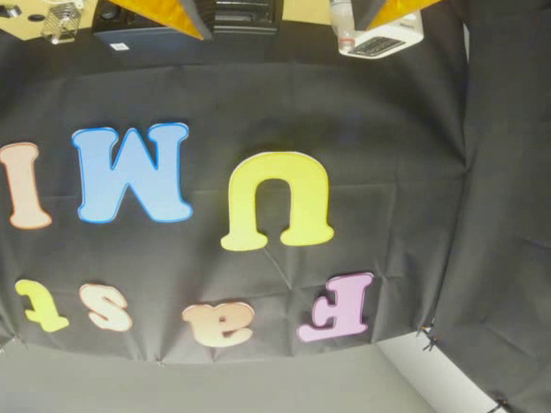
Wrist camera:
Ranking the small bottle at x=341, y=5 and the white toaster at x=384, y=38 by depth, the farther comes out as the white toaster.
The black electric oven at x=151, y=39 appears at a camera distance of 46 cm.
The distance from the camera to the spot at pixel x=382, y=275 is 109 cm.
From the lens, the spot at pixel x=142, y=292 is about 96 cm away.
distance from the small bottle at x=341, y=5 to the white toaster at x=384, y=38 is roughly 13 cm
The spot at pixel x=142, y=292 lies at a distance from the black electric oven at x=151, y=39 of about 89 cm.
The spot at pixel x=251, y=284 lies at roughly 101 cm from the camera.
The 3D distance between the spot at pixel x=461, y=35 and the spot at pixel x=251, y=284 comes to 126 cm.
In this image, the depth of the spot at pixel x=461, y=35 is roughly 77 cm.
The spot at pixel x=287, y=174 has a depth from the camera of 88 cm.
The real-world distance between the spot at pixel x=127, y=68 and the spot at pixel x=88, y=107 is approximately 17 cm.
